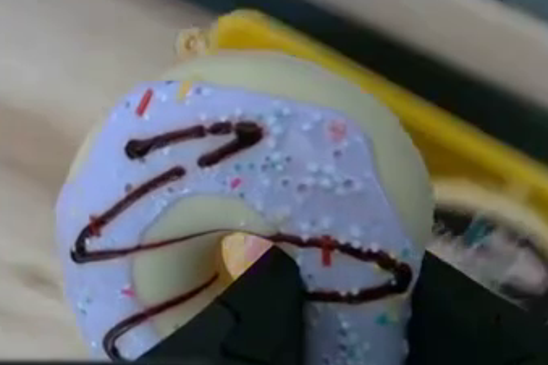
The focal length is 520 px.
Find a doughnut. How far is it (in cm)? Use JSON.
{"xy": [251, 147], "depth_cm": 8.5}
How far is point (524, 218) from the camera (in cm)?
15.4
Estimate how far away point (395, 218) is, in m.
0.084
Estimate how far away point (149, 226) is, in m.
0.091
